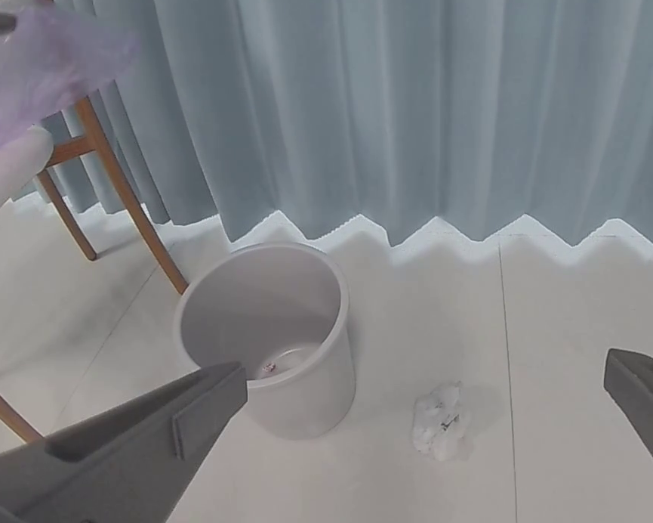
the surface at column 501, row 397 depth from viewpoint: 556 mm
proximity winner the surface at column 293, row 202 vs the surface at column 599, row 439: the surface at column 599, row 439
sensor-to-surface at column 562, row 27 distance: 472 mm
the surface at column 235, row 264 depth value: 587 mm
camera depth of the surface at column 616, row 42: 413 mm
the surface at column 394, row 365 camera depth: 648 mm
